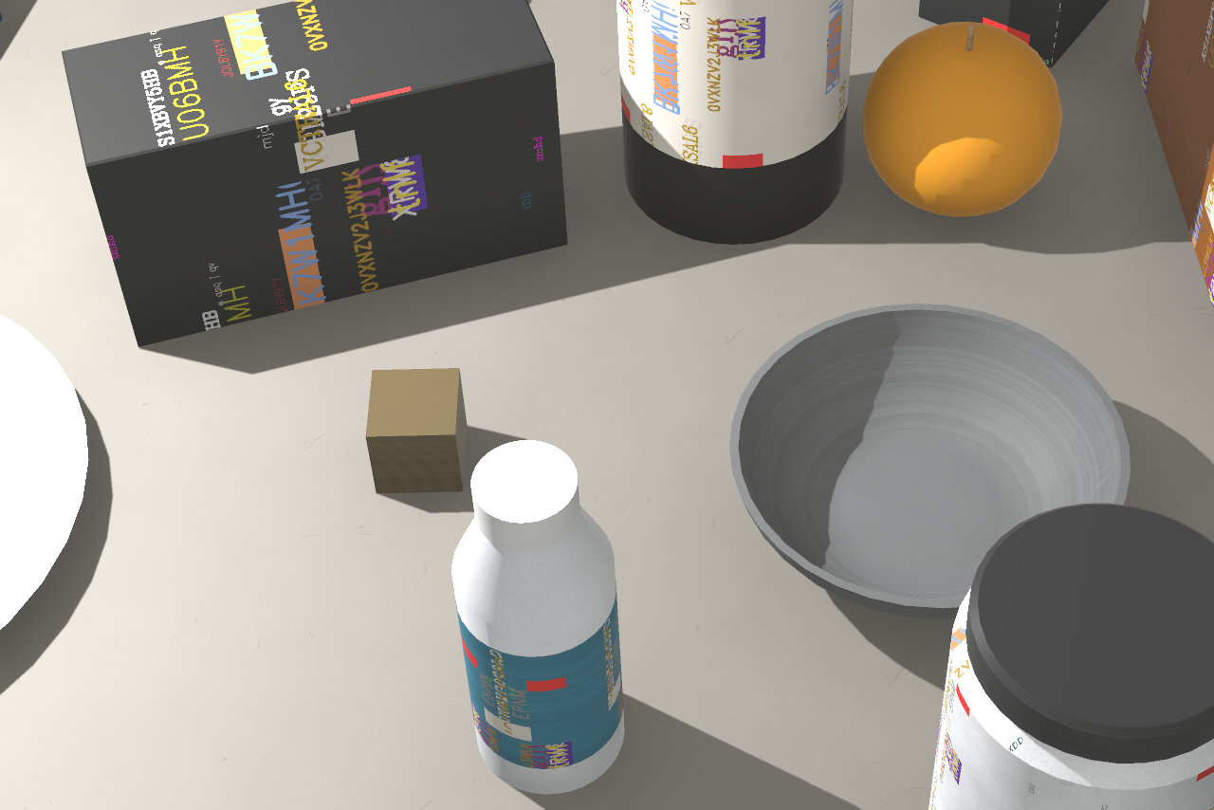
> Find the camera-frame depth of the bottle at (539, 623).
24.9in
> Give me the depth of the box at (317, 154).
31.2in
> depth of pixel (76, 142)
36.0in
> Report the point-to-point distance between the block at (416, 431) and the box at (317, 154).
4.3in
